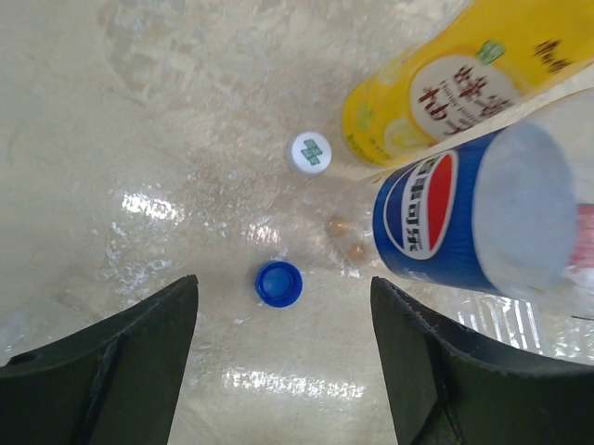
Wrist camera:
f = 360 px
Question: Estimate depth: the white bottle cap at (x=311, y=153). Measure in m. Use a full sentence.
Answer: The estimated depth of the white bottle cap at (x=311, y=153) from the camera is 0.246m.

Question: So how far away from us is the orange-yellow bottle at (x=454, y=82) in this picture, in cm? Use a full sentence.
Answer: In camera coordinates, the orange-yellow bottle at (x=454, y=82) has a depth of 15.5cm.

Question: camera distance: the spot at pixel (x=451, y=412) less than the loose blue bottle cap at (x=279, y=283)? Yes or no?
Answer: Yes.

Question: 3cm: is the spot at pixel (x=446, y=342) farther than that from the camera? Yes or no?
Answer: Yes.

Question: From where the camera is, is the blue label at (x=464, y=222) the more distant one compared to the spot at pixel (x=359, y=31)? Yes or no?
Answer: No.

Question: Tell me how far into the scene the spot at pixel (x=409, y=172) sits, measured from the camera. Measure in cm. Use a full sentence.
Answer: The z-distance from the camera to the spot at pixel (x=409, y=172) is 18.5cm.

